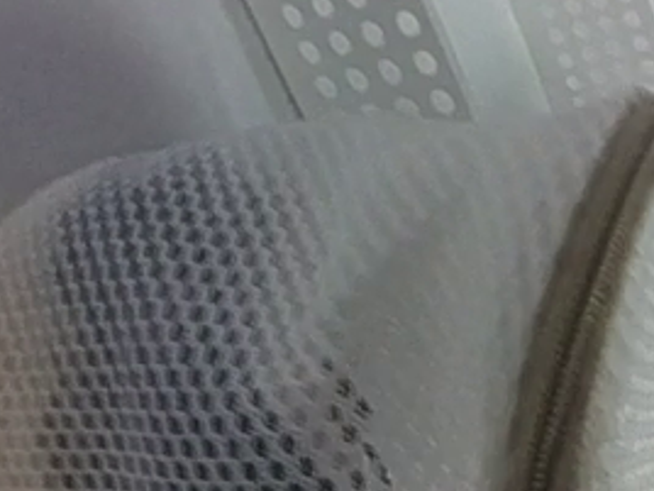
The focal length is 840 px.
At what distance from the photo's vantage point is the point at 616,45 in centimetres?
43.6

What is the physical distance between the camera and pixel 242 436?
0.432ft

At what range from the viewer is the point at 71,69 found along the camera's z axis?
253 mm

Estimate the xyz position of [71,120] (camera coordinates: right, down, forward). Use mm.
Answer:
(-81, -38, 253)

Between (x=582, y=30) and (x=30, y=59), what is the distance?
0.31 meters

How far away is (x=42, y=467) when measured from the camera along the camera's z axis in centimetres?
15.7

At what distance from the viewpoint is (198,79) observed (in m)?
0.29

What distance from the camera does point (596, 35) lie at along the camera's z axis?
0.44 m

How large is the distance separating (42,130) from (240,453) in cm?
15.1

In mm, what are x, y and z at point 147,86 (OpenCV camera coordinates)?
(-61, -53, 275)

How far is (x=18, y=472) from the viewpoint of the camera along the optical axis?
0.16 meters

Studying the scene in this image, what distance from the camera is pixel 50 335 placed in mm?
162

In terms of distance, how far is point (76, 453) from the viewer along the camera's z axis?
0.499ft

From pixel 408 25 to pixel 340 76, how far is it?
4.1 centimetres

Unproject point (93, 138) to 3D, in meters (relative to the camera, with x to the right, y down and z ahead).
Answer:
(-0.075, -0.034, 0.258)
